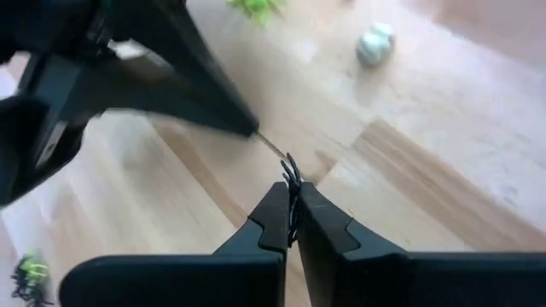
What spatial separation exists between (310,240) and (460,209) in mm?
63

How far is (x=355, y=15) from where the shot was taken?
129 mm

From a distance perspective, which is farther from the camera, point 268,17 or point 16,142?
point 268,17

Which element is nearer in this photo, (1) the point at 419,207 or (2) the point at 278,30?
(1) the point at 419,207

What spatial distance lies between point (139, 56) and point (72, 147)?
0.249 feet

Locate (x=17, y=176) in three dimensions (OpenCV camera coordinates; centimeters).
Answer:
(-11.3, 1.1, 12.2)

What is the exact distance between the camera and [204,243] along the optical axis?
5.99 inches

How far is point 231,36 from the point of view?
16.0 cm

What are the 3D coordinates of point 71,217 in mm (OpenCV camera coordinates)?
(-151, 50, 208)

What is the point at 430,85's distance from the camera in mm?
112

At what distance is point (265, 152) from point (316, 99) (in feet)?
0.120

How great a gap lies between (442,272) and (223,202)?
0.410ft

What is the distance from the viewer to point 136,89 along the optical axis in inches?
4.47

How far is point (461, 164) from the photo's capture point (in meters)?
0.104

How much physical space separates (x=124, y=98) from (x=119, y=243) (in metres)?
0.114

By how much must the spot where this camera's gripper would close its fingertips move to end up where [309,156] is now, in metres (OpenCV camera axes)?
(0.008, -0.016, 0.022)

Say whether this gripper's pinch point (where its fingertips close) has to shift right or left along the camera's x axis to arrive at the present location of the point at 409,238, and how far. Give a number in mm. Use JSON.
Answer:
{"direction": "right", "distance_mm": 44}

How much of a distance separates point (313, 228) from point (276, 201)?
0.015 metres

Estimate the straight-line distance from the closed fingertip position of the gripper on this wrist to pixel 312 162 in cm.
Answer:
2.6

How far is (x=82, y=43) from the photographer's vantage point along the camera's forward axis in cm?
10.6

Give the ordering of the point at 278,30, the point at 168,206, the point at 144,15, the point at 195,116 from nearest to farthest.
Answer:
the point at 144,15 → the point at 195,116 → the point at 278,30 → the point at 168,206

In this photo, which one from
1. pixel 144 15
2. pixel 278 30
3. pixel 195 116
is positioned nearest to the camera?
pixel 144 15

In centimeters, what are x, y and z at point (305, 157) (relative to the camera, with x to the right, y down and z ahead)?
(1.7, 0.3, 13.2)

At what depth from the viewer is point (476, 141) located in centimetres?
10.3

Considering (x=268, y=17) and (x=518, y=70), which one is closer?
(x=518, y=70)

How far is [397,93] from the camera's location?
0.384 ft

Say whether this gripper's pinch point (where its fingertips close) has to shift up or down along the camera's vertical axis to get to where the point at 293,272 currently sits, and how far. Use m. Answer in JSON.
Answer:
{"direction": "down", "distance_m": 0.038}
